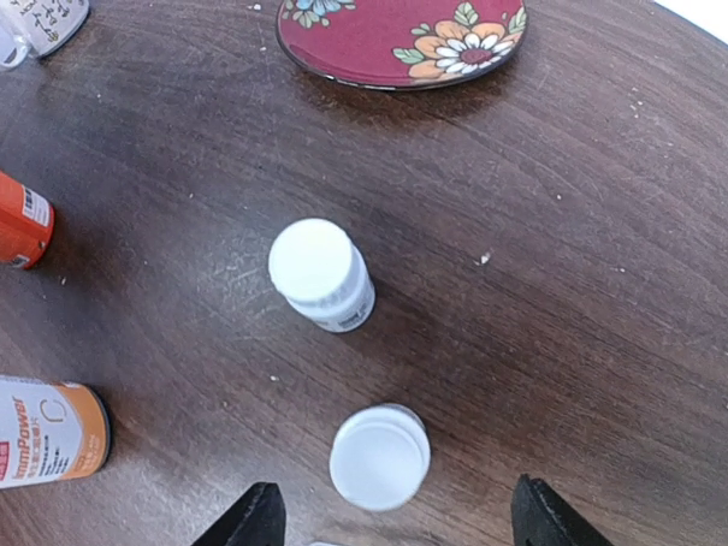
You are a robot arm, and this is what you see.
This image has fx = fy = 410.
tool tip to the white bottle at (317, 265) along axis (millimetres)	60
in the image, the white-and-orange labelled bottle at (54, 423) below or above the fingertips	above
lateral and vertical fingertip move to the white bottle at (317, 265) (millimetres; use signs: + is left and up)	(+26, +41)
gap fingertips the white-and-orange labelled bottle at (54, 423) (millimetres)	166
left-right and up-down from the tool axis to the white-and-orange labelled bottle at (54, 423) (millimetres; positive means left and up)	(+160, -28)
